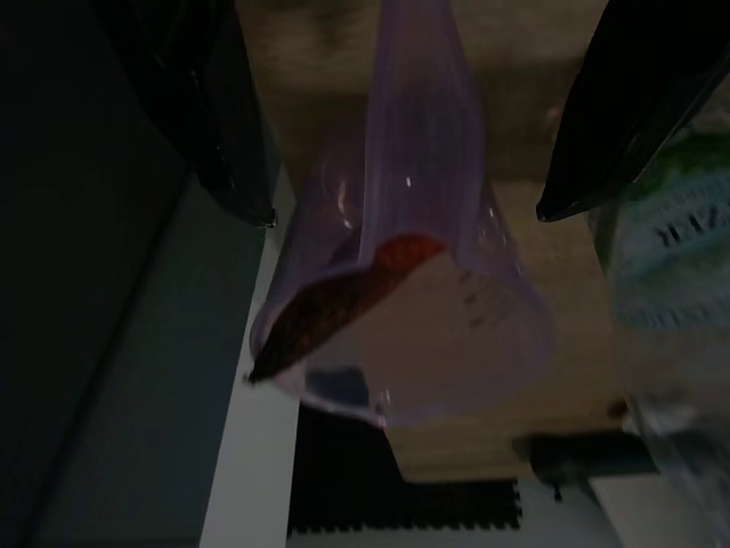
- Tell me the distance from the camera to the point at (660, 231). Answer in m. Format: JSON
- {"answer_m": 0.133}
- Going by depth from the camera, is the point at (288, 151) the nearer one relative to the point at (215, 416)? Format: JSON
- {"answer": true}
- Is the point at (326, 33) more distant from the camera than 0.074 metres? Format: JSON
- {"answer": true}
